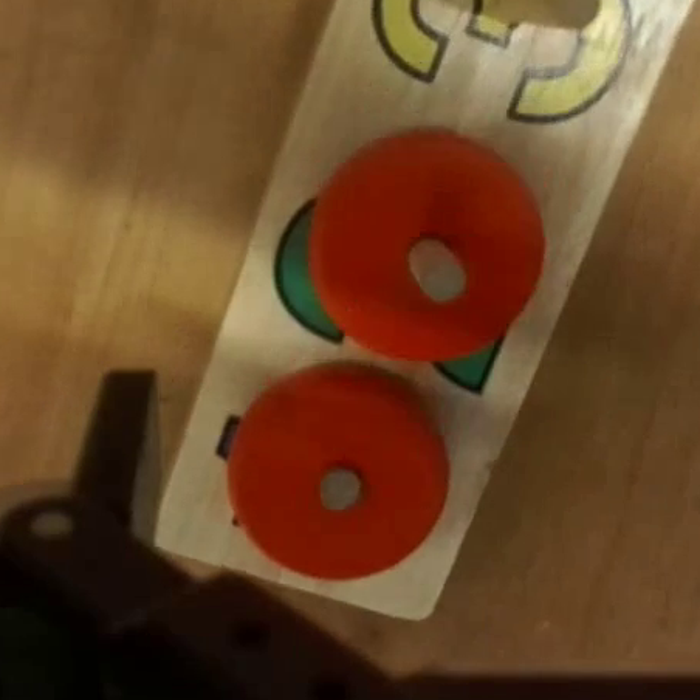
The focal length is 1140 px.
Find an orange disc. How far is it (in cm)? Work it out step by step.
Location: (339, 452)
Endpoints: (228, 471), (448, 471)
Span in pixels = 448 − 228 = 220 px
Real span ≈ 3.7 cm
Distance from the camera = focal length × real span ÷ span in pixels = 1140 × 3.7 ÷ 220 = 19.2 cm
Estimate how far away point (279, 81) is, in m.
0.19
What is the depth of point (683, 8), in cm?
18.6
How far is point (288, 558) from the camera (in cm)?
19.0
